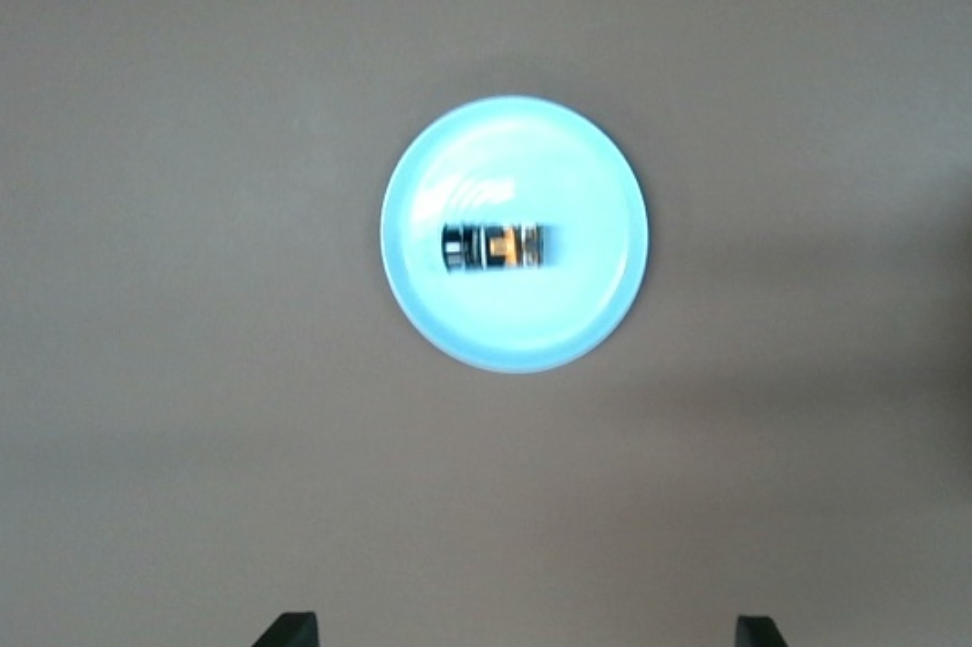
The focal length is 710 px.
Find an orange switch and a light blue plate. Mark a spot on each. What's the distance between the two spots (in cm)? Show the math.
Orange switch: pixel (495, 246), depth ~ 47.7 cm
Light blue plate: pixel (529, 323), depth ~ 51.4 cm
Difference across the image ~ 5.3 cm
Depth difference = 51.4 - 47.7 = 3.7 cm
Distance = sqrt(difference across the image**2 + depth difference**2) = sqrt(5.3**2 + 3.7**2) = 6.5 cm
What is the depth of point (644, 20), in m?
0.470
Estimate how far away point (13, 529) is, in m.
0.566
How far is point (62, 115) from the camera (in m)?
0.493
